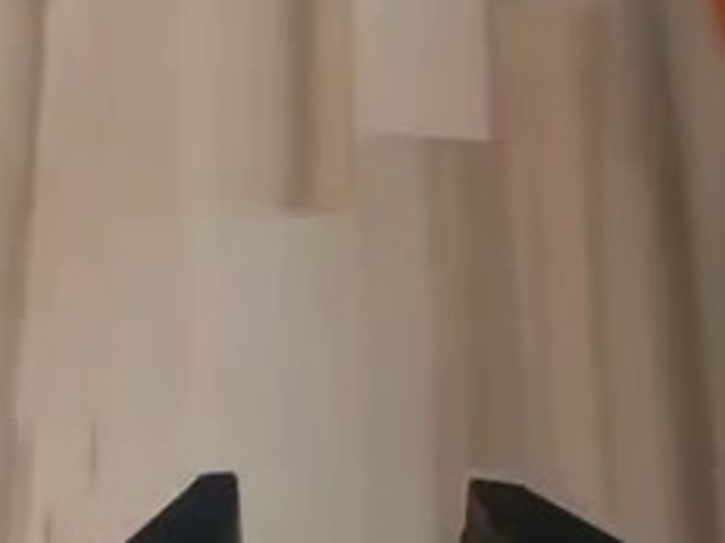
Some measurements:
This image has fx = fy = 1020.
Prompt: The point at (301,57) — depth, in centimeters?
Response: ~31.1 cm

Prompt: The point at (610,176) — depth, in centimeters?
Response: ~31.6 cm

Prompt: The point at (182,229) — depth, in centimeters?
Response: ~28.5 cm

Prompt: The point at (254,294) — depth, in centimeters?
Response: ~28.3 cm

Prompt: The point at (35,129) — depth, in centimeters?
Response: ~28.7 cm

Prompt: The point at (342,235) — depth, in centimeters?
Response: ~29.3 cm

